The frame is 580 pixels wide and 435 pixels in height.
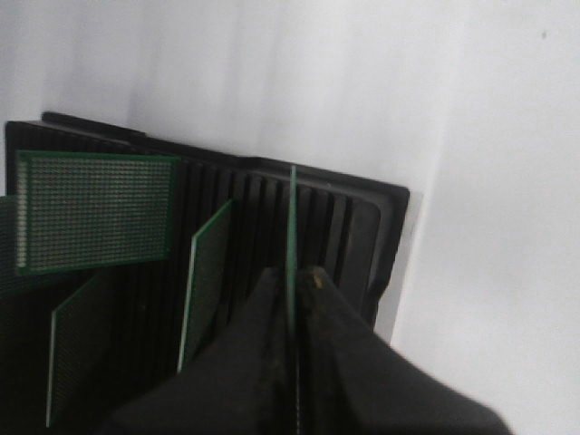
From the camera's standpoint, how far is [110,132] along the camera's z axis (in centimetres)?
30.7

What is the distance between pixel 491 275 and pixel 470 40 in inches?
4.65

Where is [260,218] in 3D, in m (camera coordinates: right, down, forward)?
(-0.016, 0.011, 0.237)

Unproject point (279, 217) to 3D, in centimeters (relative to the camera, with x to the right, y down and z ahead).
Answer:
(-0.6, 1.0, 23.2)

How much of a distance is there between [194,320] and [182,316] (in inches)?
3.15

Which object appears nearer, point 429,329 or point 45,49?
point 429,329

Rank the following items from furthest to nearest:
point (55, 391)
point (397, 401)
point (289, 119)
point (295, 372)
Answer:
point (289, 119)
point (55, 391)
point (295, 372)
point (397, 401)

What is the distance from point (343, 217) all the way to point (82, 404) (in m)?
0.197

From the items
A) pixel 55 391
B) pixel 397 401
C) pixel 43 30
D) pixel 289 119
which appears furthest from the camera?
pixel 43 30

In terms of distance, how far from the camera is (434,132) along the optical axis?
0.233 m

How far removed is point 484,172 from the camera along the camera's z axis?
22.4cm

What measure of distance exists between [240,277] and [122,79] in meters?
0.168

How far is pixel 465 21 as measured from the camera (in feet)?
0.739

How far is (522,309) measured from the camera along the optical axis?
22.0cm

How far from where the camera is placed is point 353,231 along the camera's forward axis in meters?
0.215

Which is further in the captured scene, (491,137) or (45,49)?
(45,49)

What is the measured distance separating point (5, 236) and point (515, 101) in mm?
283

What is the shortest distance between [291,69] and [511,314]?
177mm

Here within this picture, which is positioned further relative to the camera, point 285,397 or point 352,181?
point 352,181

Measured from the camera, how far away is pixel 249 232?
0.788 ft

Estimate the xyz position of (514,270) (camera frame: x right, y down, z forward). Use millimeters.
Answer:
(110, 36, 220)

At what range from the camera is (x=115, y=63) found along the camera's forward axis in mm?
313

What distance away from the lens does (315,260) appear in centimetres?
22.5
